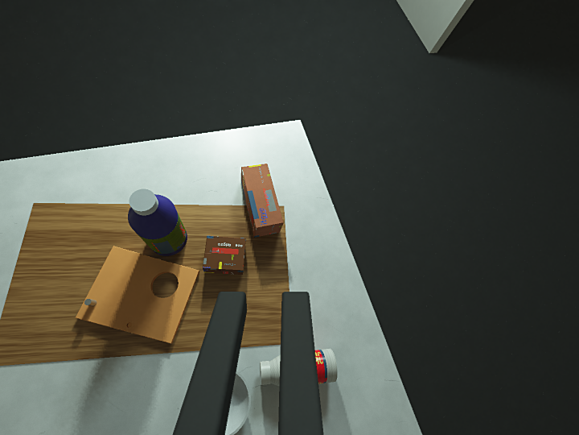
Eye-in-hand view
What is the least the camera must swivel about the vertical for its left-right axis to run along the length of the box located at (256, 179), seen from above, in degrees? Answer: 75
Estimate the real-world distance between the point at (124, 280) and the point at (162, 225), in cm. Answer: 13.7
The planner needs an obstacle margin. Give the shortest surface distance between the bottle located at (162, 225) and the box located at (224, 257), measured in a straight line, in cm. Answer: 3.5
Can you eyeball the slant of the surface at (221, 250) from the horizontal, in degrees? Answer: 0
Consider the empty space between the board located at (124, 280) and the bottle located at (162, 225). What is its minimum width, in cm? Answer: 0.8
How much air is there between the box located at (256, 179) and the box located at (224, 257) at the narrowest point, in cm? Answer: 1.9
